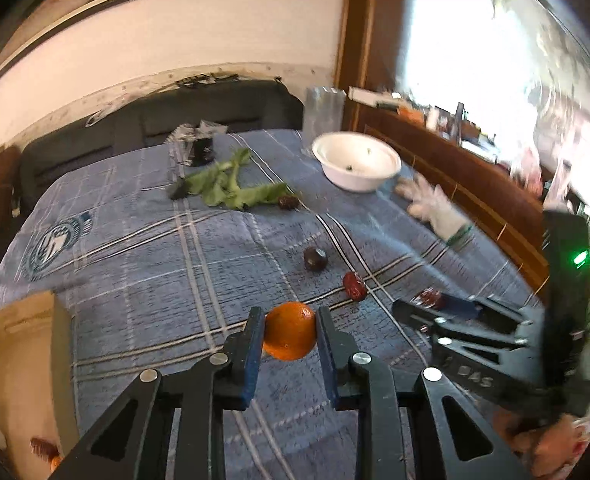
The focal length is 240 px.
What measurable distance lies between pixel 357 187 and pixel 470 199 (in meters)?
0.459

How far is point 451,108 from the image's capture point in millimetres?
689

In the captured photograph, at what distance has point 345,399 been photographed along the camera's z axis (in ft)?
0.207

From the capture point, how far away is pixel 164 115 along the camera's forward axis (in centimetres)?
93.8

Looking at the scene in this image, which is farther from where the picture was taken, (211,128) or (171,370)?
(211,128)

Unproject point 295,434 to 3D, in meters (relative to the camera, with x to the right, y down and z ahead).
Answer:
(0.001, 0.130, 0.118)

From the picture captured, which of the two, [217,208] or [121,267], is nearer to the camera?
[121,267]

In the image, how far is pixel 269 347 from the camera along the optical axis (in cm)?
12.0

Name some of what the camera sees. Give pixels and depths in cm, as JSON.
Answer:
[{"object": "blue plaid cloth", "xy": [138, 262], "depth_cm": 21.1}]

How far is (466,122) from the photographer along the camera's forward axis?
25.31 inches

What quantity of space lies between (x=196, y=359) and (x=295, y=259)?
0.138m

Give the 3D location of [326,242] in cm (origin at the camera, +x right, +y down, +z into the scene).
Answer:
(3.5, 0.2, 25.7)

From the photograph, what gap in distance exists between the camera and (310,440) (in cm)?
11.5

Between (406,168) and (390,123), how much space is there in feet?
1.538

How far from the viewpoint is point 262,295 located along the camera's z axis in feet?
0.676

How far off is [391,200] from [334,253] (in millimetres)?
175

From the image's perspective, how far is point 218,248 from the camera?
240mm

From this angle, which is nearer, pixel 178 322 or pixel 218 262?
pixel 178 322
